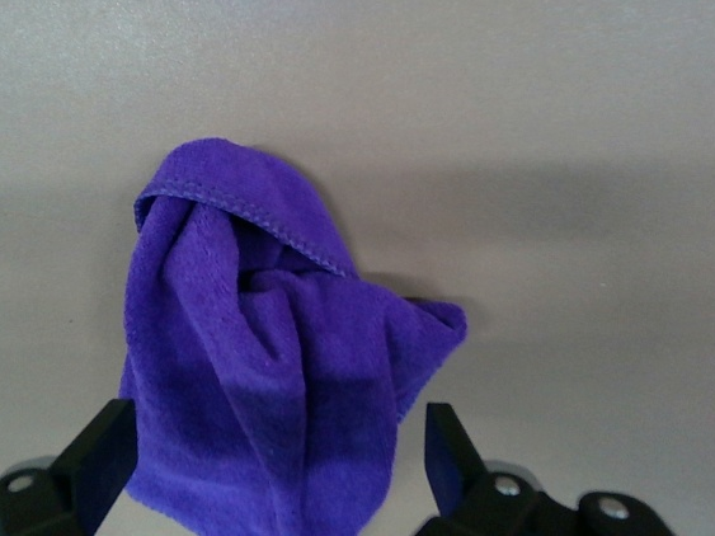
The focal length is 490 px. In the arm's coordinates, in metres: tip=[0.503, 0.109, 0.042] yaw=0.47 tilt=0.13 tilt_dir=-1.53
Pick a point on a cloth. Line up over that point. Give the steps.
Cloth: at (252, 360)
Spot straight below the gripper: (285, 412)
Offset right in the picture ≈ -0.009 m
Offset up in the picture ≈ 0.022 m
Picture right, in the arm's axes = (cos(yaw), sin(yaw)) = (cos(0.47), sin(0.47)) = (0.892, 0.453)
Picture up, in the arm's axes = (-sin(yaw), cos(yaw)) = (-0.453, 0.892)
Move = offset right × picture right + offset up × picture up = -0.009 × (0.892, 0.453) + 0.022 × (-0.453, 0.892) = (-0.018, 0.016) m
New position = tip + move = (0.503, 0.109) + (-0.018, 0.016) = (0.485, 0.125) m
Distance to move = √((-0.018)² + 0.016²) = 0.024 m
Lined up before the move (within 0.02 m)? 0.024 ≥ 0.02, so no
